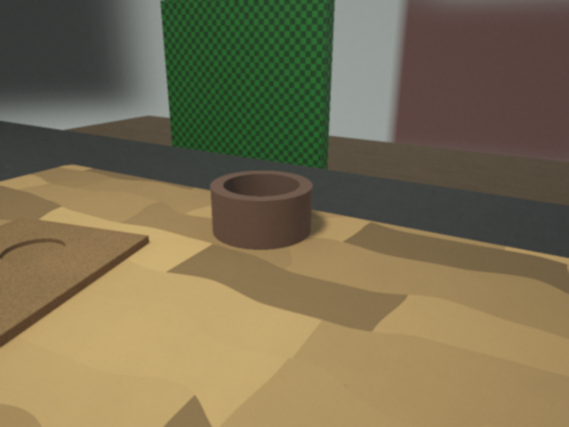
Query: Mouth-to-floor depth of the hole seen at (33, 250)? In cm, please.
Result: 0.4
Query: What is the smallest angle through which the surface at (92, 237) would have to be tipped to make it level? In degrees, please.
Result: 0
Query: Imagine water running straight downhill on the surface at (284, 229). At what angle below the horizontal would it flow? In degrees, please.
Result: 90
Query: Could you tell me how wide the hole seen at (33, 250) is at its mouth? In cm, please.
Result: 5.0
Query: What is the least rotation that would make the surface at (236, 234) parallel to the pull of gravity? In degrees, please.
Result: 0
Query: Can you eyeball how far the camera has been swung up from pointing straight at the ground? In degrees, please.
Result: 69
